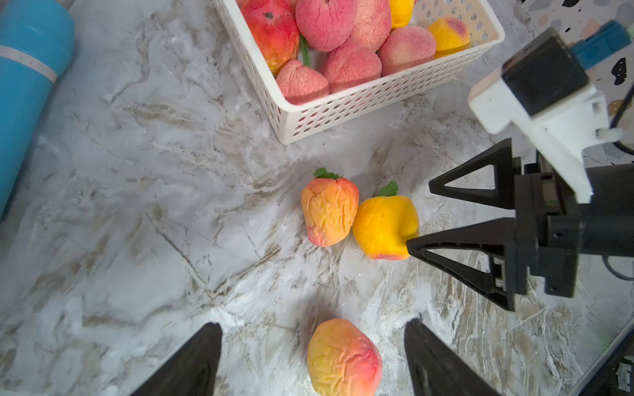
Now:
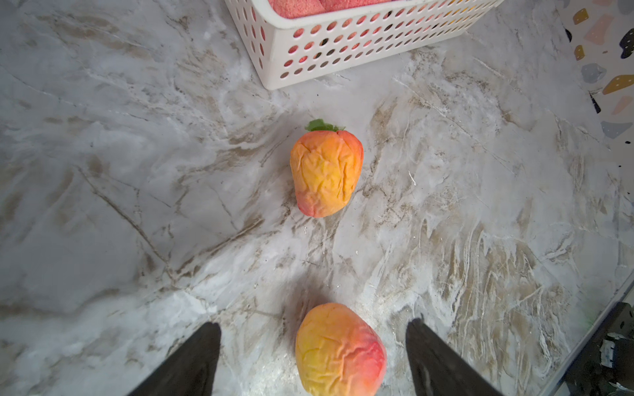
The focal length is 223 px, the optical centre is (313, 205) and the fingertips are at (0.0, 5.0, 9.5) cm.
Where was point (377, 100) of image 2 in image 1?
[375, 143]
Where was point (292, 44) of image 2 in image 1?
[301, 116]
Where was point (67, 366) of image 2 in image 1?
[135, 364]
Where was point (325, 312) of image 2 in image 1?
[331, 326]
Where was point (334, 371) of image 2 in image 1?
[337, 373]
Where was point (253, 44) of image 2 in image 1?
[272, 113]
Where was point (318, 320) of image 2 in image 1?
[325, 332]
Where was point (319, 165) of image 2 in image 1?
[323, 206]
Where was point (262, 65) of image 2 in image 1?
[279, 128]
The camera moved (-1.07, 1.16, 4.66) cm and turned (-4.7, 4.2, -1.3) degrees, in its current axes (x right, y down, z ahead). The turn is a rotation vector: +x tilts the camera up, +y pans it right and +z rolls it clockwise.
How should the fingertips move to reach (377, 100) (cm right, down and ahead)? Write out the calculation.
Same point in image 1: (375, 143)
Lens distortion: small
Without the rotation = (375, 143) rotated by (4.7, -4.2, 1.3) degrees = (361, 125)
Shift in y = 125 - 100 = 25 px
Pixels from centre = 125 - 205 = -80 px
Depth = (focal length * move down - pixels from centre * move ahead) / shift = (223 * 1.16 - (-80) * 4.66) / 25 = (258.68 - (-372.8)) / 25 = 631.48 / 25 = 25.3 cm
Right of the camera: about 7.3 cm
Down from the camera: about -11.3 cm
From the fingertips = (right, down, depth) - fingertips = (7.3, -11.3, 25.3) - (0.0, 5.0, 9.5) = (7.3, -16.3, 15.8) cm
Between the fingers? no
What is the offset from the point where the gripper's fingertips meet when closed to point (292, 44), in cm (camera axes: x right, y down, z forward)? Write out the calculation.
Same point in image 1: (301, 116)
Lens distortion: small
Without the rotation = (301, 116) rotated by (4.7, -4.2, 1.3) degrees = (286, 93)
Shift in y = 93 - 44 = 49 px
Pixels from centre = 93 - 205 = -112 px
Depth = (focal length * move down - pixels from centre * move ahead) / shift = (223 * 1.16 - (-112) * 4.66) / 49 = (258.68 - (-521.92)) / 49 = 780.6 / 49 = 15.9 cm
Right of the camera: about -1.5 cm
Down from the camera: about -10.8 cm
From the fingertips = (right, down, depth) - fingertips = (-1.5, -10.8, 15.9) - (0.0, 5.0, 9.5) = (-1.5, -15.8, 6.4) cm
Between the fingers? no
